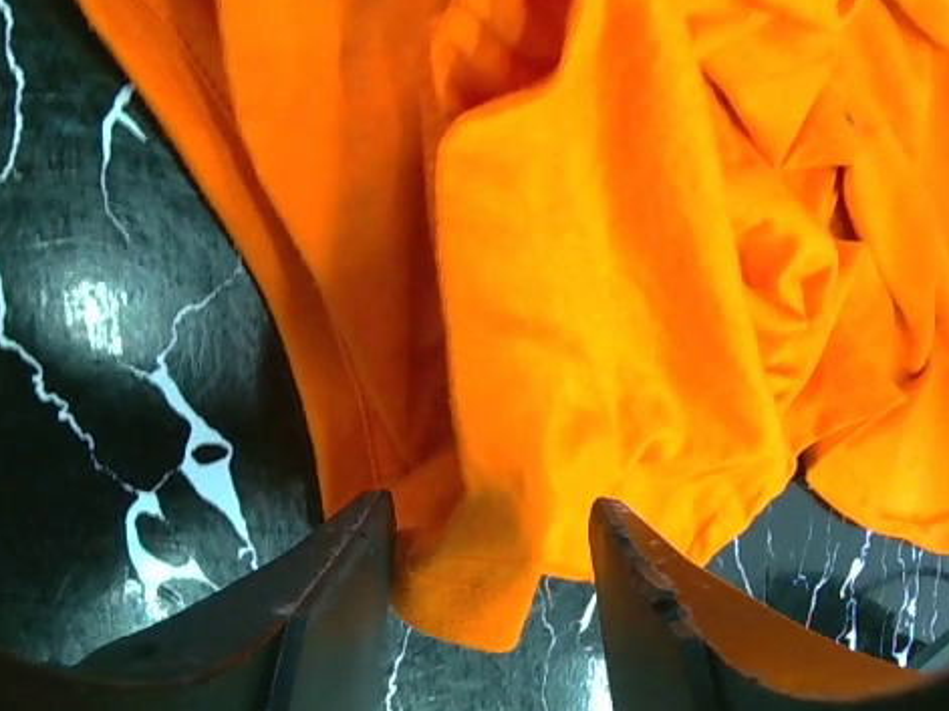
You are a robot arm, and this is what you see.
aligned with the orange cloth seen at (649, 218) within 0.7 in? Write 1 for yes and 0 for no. 0
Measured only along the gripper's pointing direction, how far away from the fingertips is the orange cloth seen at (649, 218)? 0.069 m.
